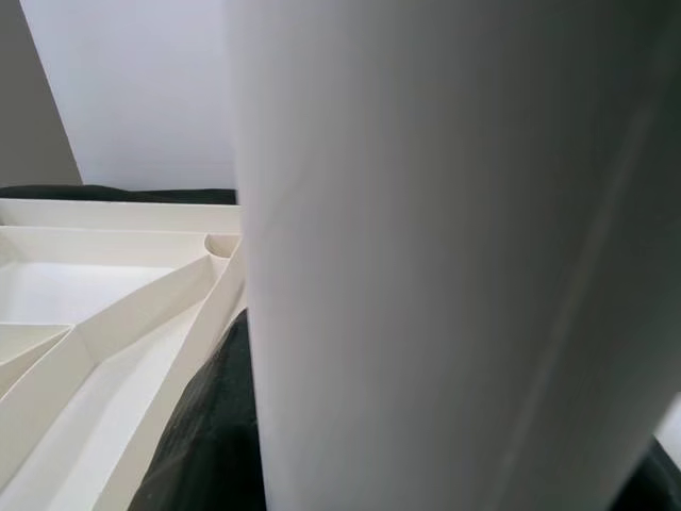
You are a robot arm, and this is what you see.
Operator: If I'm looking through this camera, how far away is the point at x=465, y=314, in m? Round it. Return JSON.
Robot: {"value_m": 0.05}
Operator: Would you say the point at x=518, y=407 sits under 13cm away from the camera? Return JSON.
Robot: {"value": true}
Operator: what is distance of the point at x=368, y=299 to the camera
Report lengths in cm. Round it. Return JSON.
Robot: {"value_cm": 5}
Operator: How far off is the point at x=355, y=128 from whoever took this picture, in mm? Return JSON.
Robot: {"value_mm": 47}
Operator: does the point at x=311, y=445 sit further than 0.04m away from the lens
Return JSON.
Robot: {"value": true}
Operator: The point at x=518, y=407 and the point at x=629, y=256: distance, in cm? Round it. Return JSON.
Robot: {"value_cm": 2}
